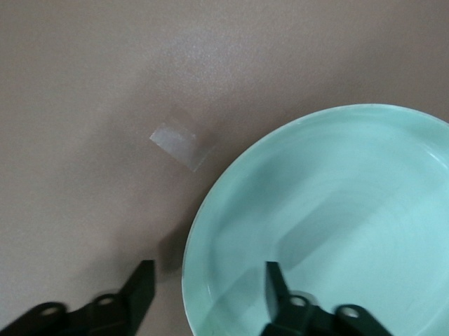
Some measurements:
Q: Say whether the green plate at (329, 210) is left of the gripper. Reply YES or NO.
A: NO
Q: In the picture from the camera on the wrist, what's the up/down difference between the green plate at (329, 210) and the gripper's direction line?
A: Up: 4.1 centimetres
